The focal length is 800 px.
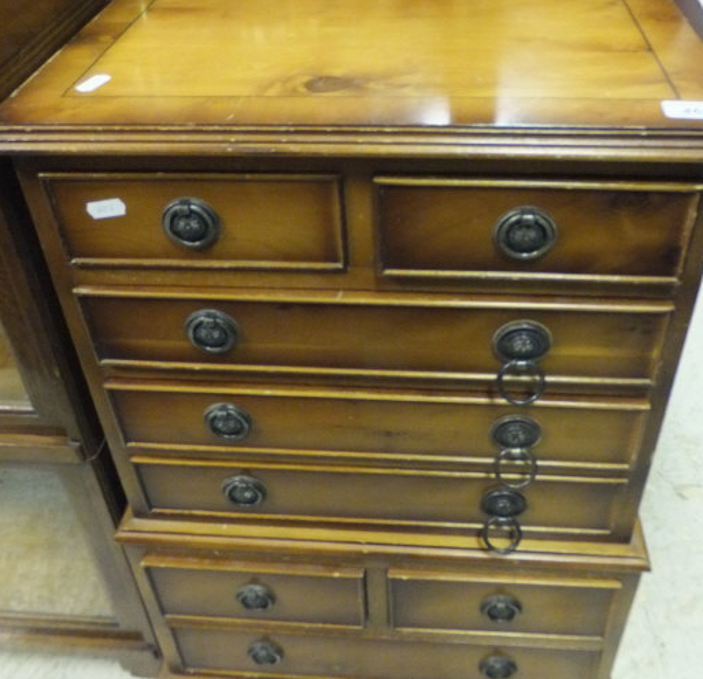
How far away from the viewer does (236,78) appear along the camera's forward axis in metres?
0.73

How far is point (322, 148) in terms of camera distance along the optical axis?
637 mm

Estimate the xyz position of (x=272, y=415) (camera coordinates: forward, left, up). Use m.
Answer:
(0.84, 0.08, -0.08)

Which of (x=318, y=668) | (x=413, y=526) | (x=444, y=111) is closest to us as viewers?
(x=444, y=111)

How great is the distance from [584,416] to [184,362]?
40 centimetres

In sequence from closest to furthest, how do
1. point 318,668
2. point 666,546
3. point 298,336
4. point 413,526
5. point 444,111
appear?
point 444,111
point 298,336
point 413,526
point 318,668
point 666,546

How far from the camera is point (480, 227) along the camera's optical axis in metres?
0.68

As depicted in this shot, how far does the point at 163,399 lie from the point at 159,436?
6 centimetres

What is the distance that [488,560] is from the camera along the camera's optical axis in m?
0.91

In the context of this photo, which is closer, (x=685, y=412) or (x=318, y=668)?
(x=318, y=668)

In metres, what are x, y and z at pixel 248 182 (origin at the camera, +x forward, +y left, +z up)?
(0.68, 0.09, 0.13)

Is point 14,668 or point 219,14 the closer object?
point 219,14

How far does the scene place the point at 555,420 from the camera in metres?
0.80

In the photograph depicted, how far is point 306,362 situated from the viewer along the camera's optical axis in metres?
0.79

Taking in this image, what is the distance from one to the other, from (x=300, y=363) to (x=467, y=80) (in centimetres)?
31

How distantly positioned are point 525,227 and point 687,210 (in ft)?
0.43

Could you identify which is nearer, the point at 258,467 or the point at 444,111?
the point at 444,111

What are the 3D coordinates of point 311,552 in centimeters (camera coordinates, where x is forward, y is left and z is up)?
(93, 5, -25)

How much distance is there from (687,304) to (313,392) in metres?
0.36

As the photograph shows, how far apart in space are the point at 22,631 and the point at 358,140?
3.11 ft

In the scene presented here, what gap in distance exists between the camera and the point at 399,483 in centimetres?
88

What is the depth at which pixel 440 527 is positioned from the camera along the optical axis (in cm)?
91

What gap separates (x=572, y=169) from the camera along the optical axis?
64 centimetres
